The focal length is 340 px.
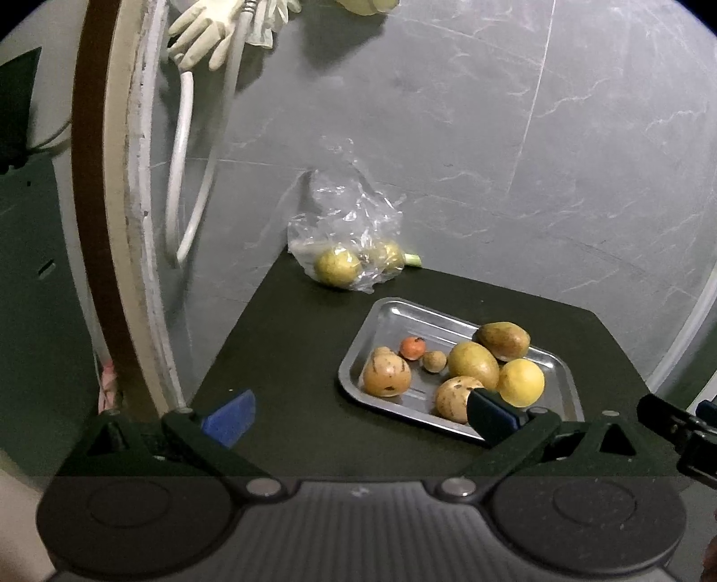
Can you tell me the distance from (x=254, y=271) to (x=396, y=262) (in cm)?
29.5

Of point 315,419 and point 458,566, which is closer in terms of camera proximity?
point 458,566

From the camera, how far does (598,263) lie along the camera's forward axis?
59.0 centimetres

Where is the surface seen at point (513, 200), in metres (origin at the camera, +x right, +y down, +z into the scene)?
(0.280, -0.201, 0.542)

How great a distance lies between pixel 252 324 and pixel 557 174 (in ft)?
1.88

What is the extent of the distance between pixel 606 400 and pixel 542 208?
1.187 ft

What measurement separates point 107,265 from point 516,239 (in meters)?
0.77

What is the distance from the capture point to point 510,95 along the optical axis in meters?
0.43

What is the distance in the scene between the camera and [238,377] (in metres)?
0.33

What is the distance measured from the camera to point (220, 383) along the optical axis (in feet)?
1.04

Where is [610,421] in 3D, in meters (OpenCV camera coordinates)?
(0.078, 0.035, 0.078)

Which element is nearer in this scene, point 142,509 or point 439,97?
point 142,509

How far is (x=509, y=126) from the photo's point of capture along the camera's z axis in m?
0.47

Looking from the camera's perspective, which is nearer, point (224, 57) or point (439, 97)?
point (224, 57)

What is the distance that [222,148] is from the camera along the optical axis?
0.51 metres

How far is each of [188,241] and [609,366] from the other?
77.8 cm

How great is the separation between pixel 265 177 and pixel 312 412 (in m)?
0.42

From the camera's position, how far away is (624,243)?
55.6 cm

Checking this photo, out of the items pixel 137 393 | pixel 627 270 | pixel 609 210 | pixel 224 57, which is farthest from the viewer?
pixel 137 393

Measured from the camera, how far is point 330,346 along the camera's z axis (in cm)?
39.9

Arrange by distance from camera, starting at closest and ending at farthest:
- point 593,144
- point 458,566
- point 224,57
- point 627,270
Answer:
point 458,566
point 224,57
point 593,144
point 627,270

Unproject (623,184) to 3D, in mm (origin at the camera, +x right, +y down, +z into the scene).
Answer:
(535, -257, 487)

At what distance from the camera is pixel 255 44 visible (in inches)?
14.36
